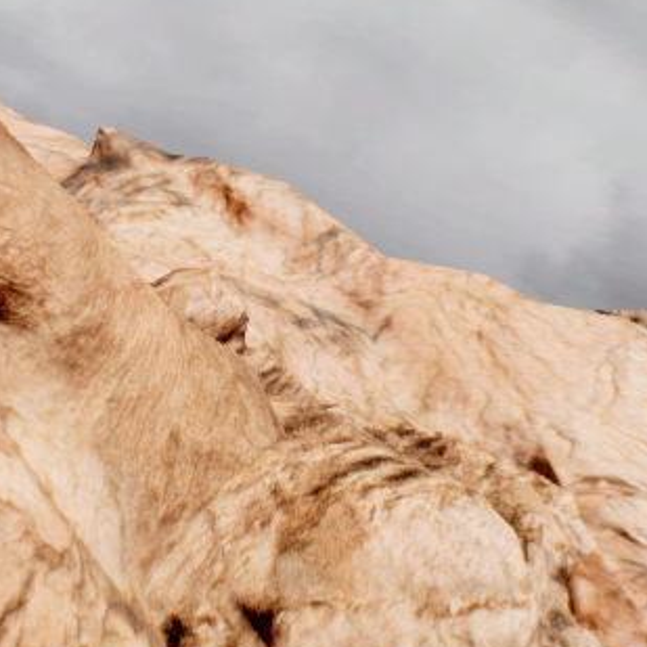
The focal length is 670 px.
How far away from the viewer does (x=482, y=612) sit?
984 cm

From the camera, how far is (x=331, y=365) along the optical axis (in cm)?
2364

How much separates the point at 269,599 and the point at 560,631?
4.35m

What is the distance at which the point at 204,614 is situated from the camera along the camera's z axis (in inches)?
386

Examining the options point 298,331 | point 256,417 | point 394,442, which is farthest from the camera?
point 298,331

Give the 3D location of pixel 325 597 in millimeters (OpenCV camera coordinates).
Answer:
(-73, 3529, 9742)

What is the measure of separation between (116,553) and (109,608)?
953 millimetres

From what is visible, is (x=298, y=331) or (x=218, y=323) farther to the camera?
(x=298, y=331)

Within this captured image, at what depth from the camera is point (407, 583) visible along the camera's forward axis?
32.1 ft

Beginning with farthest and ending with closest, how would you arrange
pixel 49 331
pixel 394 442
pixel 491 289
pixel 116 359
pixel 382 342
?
pixel 491 289 → pixel 382 342 → pixel 394 442 → pixel 116 359 → pixel 49 331

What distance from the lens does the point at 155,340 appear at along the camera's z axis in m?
10.0

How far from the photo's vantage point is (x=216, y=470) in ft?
35.9

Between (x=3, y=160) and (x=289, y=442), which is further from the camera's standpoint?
(x=289, y=442)

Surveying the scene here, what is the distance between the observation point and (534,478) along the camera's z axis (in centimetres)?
1591

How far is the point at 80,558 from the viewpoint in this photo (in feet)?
27.3

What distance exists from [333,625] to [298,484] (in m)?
2.09

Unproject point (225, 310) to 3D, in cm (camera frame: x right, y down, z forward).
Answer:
(-224, -32, 1488)

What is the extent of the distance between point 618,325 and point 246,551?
68.2 ft

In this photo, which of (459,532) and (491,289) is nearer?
(459,532)

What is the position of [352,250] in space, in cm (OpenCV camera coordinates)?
(124, -361, 3232)

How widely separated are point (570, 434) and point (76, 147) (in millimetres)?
33897

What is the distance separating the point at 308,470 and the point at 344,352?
1389cm

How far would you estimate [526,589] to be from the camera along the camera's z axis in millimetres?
10253
